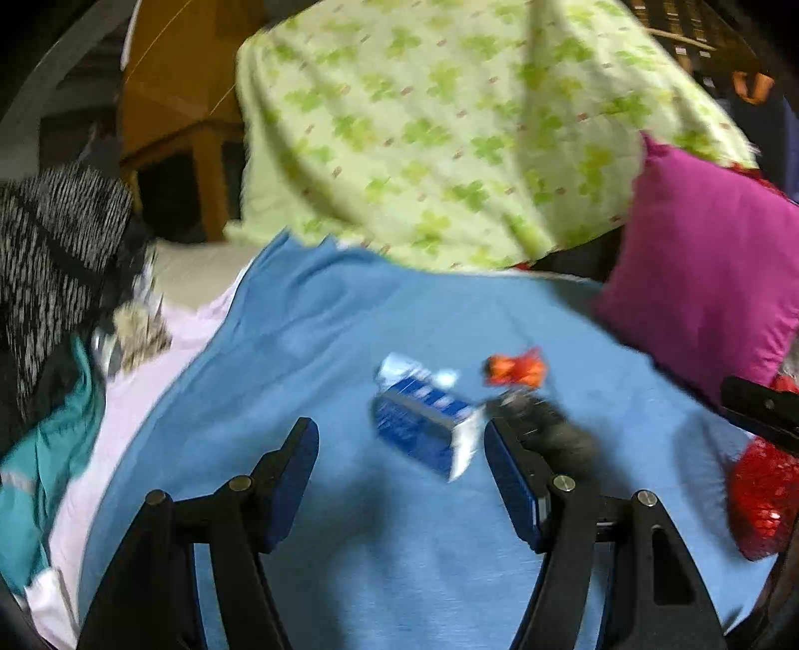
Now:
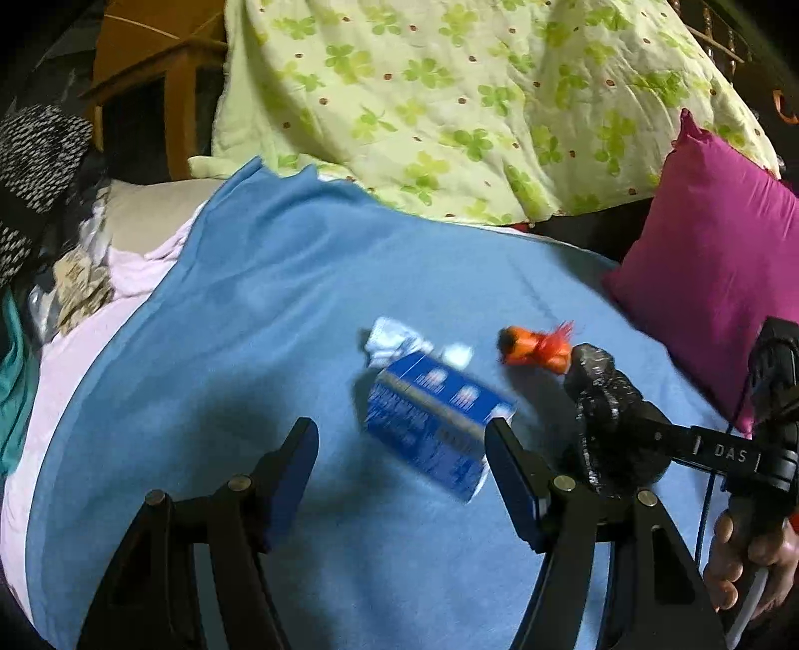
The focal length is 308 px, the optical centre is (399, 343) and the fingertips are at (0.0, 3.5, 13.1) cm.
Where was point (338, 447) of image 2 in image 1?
[357, 447]
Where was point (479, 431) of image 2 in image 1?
[451, 423]
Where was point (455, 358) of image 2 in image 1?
[444, 380]
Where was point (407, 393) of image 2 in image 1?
[402, 403]
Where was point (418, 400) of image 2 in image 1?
[410, 407]
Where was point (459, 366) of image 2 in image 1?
[446, 385]
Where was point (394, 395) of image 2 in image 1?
[394, 406]
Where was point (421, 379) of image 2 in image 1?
[413, 393]
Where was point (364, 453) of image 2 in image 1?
[376, 451]
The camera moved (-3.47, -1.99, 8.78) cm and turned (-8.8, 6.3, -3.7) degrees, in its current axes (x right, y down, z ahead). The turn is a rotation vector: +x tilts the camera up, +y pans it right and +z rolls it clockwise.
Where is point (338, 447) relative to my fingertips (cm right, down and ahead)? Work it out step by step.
Same point in image 1: (357, 447)
Lens distortion: small
Corrected for the turn = (357, 447) rotated by (8.8, -6.3, 3.7) degrees = (319, 394)
Disparity in y = 394 - 447 = -53 px
Pixels from centre = 394 - 343 = 51 px
Depth = (focal length * move down - pixels from centre * move ahead) / disparity = (308 * (-1.99) - 51 * 8.78) / (-53) = (-612.92 - 447.78) / (-53) = -1060.7 / (-53) = 20.0 cm
Right of the camera ≈ -4.2 cm
Down from the camera ≈ 7.1 cm
From the fingertips = (right, down, depth) - fingertips = (-4.2, 7.1, 20.0) - (0.0, 3.5, 13.1) = (-4.2, 3.6, 6.9) cm
Would closing now pinch that exact spot? no
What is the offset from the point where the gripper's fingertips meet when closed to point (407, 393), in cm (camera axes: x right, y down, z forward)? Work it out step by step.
Same point in image 1: (402, 403)
Lens distortion: small
Corrected for the turn = (402, 403) rotated by (8.8, -6.3, 3.7) degrees = (366, 354)
Disparity in x = 366 - 407 = -41 px
Pixels from centre = 366 - 399 = -33 px
Depth = (focal length * move right - pixels from centre * move ahead) / disparity = (308 * (-3.47) - (-33) * 8.78) / (-41) = (-1068.76 - (-289.74)) / (-41) = -779.02 / (-41) = 19.0 cm
Right of the camera = (x - centre x) * depth / focal length = (407 - 399) * 19.0 / 308 = 0.5 cm
Down from the camera = (y - centre y) * depth / focal length = (393 - 343) * 19.0 / 308 = 3.1 cm
From the fingertips = (right, down, depth) - fingertips = (0.5, 3.1, 19.0) - (0.0, 3.5, 13.1) = (0.5, -0.4, 5.9) cm
Would closing now pinch that exact spot? no
